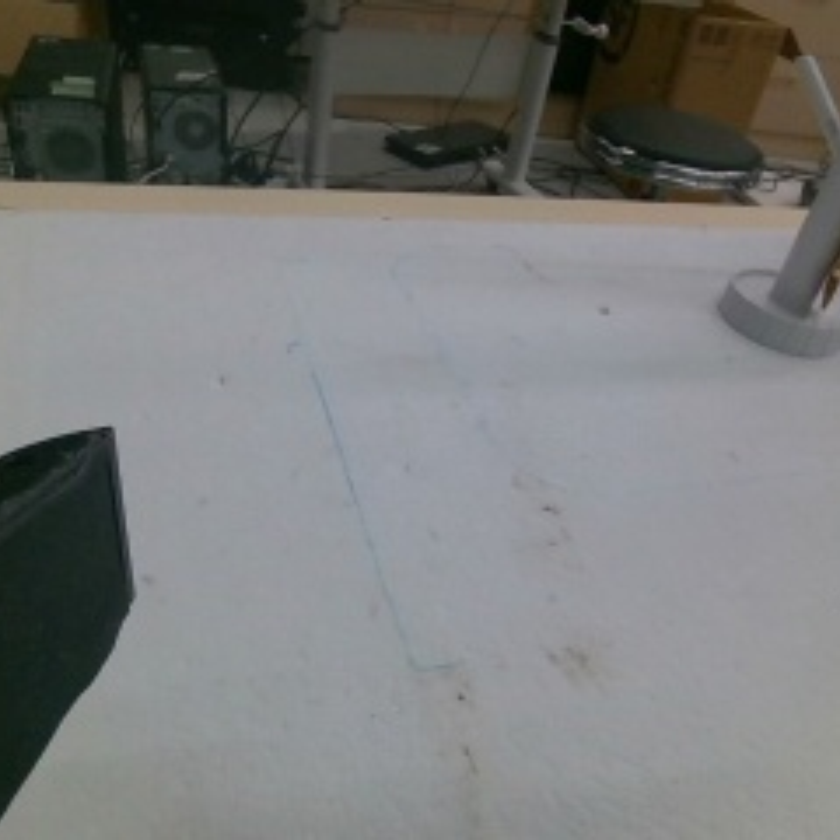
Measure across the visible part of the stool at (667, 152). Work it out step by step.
True span ~ 31.1 cm
Edges: (586, 152), (761, 152)
Apparent span = 761 - 586 = 175 px
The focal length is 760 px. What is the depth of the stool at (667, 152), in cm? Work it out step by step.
Distance = focal length * true span / apparent span = 760 * 31.1 / 175 = 135.1 cm
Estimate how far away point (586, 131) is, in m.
1.326
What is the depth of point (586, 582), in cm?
22.2
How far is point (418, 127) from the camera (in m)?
2.463
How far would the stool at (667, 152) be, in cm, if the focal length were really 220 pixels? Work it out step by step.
Distance = focal length * true span / apparent span = 220 * 31.1 / 175 = 39.1 cm
